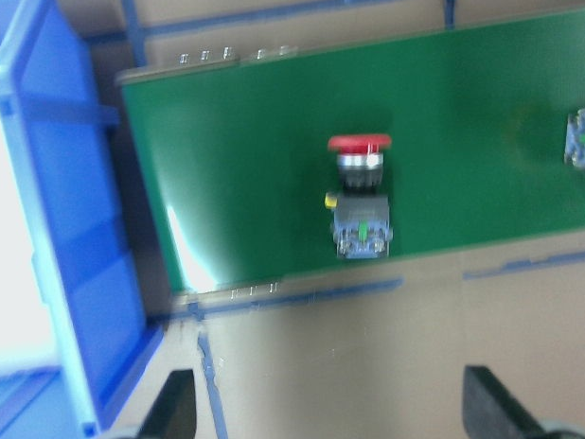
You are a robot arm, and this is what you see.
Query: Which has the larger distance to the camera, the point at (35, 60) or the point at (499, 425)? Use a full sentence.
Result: Of the point at (35, 60) and the point at (499, 425), the one sitting further away is the point at (35, 60).
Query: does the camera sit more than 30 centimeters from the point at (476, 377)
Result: No
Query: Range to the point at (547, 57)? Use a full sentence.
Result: Relative to the camera, the point at (547, 57) sits at a depth of 30.1 centimeters.
